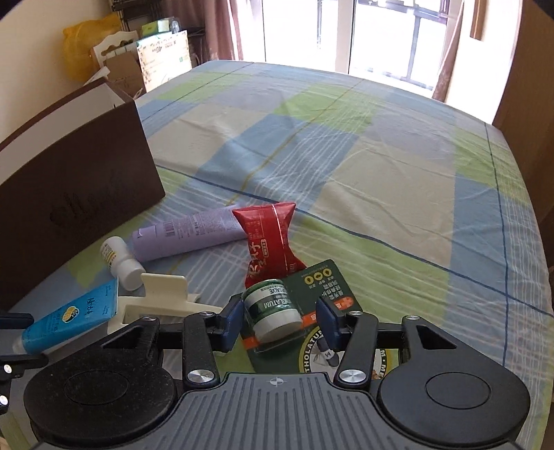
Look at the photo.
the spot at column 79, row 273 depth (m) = 0.205
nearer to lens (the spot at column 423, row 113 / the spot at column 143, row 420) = spot at column 143, row 420
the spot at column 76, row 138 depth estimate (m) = 0.156
